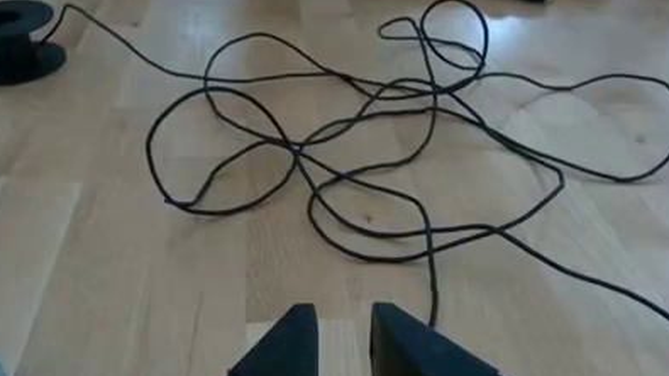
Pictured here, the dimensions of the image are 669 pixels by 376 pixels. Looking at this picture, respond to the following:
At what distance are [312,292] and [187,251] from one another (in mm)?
62

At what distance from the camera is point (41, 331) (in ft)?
0.674

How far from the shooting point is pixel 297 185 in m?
0.286

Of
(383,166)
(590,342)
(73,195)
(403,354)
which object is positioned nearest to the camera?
(403,354)

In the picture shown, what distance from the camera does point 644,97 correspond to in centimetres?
37.4

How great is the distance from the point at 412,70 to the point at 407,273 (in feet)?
0.638

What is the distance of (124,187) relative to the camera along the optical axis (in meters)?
0.279

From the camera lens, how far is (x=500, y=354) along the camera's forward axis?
0.210 meters

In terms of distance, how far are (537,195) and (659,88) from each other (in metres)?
0.163

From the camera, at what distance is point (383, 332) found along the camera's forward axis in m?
0.089

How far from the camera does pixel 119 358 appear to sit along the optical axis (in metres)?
0.198

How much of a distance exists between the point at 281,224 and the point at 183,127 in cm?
10.5

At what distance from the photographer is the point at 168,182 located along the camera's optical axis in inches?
11.17

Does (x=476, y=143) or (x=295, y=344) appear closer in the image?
(x=295, y=344)

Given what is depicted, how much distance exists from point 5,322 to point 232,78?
8.65 inches

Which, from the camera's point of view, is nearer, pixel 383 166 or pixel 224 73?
pixel 383 166

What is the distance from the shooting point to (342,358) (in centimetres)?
20.4

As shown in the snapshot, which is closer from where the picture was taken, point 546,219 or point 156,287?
point 156,287

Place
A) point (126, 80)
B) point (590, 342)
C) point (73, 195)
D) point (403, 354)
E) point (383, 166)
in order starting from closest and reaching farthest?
point (403, 354) → point (590, 342) → point (73, 195) → point (383, 166) → point (126, 80)

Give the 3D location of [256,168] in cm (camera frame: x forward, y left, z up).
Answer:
(29.6, 4.3, 1.0)

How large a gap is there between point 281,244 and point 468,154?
125 mm

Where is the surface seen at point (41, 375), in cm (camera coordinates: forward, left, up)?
(19.0, 10.9, -6.9)

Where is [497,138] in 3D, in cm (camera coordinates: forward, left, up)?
(32.9, -9.3, 2.8)
